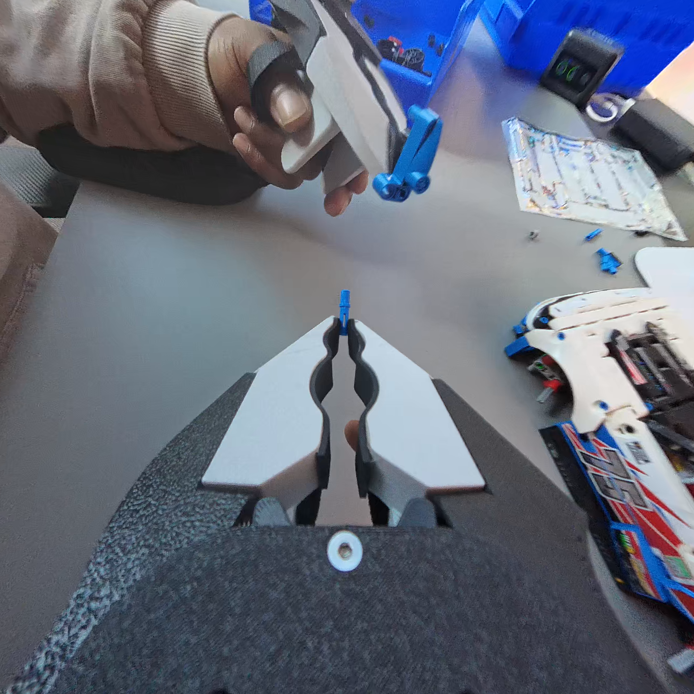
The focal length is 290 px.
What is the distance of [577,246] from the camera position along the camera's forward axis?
299mm

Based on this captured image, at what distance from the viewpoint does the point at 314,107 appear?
0.147 m

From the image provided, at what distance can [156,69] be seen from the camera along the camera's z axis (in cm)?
20.5

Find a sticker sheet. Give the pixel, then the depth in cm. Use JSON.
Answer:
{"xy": [586, 180], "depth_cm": 35.2}

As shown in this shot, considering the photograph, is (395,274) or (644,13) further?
(644,13)

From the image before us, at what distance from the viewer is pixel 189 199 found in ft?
0.808

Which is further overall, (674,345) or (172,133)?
(172,133)

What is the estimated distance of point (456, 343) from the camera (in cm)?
23.1

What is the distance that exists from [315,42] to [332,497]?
226mm

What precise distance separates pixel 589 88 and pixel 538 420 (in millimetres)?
496

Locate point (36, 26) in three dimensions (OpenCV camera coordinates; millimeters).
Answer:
(-201, -207, 188)

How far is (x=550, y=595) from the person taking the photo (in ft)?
0.147

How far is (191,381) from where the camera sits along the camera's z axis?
18.9 centimetres

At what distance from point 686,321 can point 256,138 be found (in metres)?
0.403

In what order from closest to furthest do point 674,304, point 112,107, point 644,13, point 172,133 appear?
point 112,107 < point 172,133 < point 674,304 < point 644,13

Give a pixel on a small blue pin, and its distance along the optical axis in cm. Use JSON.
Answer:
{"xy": [343, 307], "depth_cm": 14.9}

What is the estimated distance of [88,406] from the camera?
0.174 m

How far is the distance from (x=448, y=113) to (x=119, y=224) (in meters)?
0.393

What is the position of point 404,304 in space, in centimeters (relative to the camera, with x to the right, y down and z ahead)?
(4.7, -3.5, 23.9)
